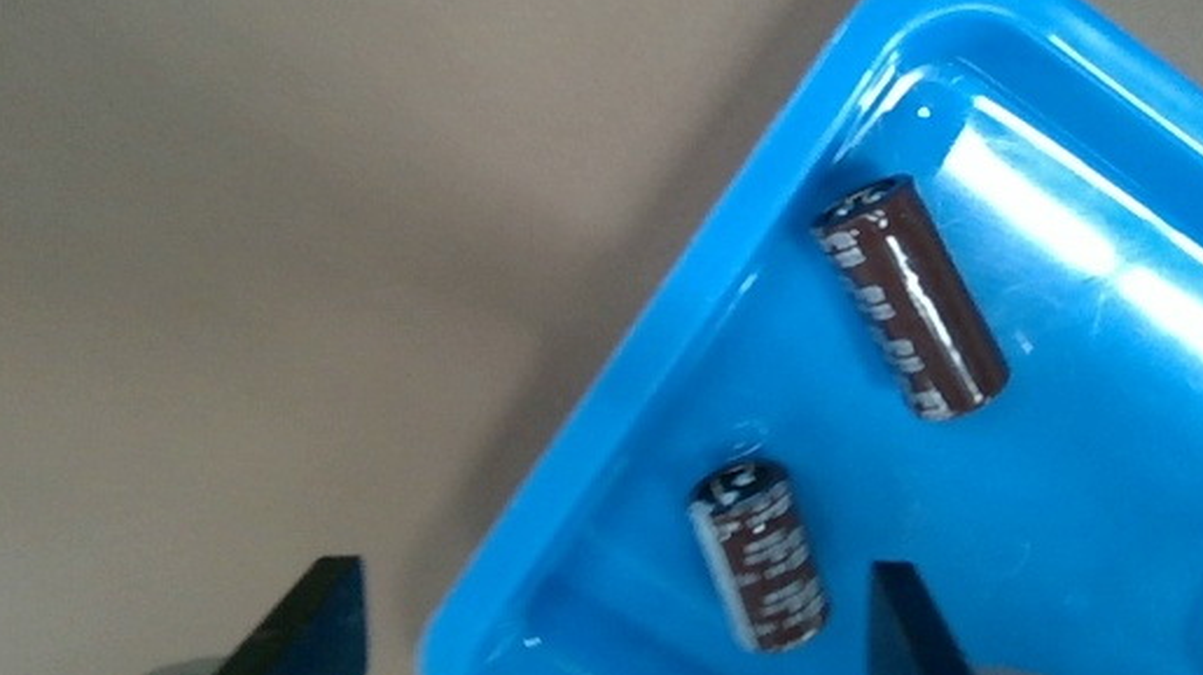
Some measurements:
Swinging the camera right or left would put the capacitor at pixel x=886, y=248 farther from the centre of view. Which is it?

left

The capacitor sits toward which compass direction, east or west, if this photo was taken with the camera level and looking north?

east

